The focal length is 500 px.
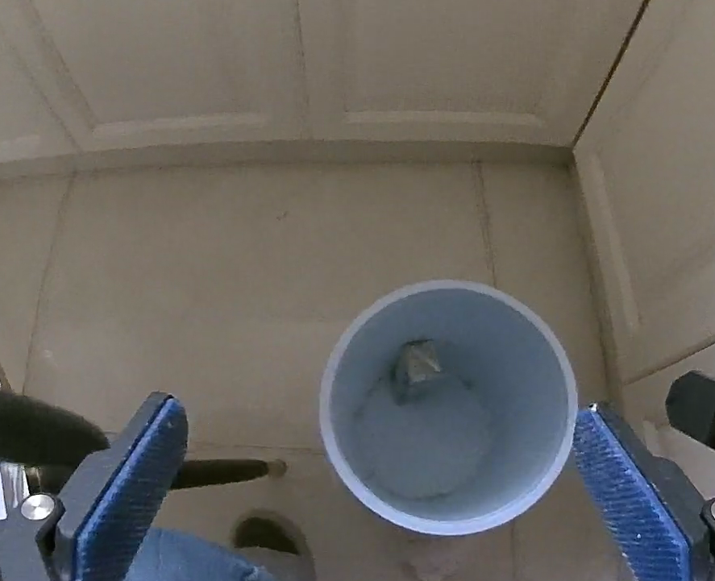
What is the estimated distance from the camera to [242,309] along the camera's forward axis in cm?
76.2

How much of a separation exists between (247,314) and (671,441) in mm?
610

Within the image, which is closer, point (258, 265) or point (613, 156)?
point (613, 156)

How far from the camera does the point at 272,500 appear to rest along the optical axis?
0.67m

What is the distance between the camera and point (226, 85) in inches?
25.68

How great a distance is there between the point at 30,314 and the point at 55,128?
1.029 feet

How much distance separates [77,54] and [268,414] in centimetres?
56.8

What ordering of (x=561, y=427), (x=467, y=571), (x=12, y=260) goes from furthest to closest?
(x=12, y=260)
(x=467, y=571)
(x=561, y=427)

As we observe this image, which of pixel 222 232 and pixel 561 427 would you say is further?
pixel 222 232

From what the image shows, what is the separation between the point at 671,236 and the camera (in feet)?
1.72

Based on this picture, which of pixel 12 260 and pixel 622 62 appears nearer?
pixel 622 62

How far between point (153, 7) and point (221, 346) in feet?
1.57

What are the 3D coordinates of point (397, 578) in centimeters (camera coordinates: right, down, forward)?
(5.3, 40.0, 63.2)

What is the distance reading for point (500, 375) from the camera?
605mm

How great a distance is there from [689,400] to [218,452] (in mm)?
658

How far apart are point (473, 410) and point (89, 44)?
2.337 feet

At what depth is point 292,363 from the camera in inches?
29.03

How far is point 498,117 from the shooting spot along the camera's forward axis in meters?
0.71

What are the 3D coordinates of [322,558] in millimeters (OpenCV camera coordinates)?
(-51, 371, 642)

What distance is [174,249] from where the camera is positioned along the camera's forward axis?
794mm

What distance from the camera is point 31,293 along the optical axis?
0.76 meters

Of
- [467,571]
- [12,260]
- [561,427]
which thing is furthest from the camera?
[12,260]

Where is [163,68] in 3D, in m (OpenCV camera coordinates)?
(-0.262, -0.294, 0.608)
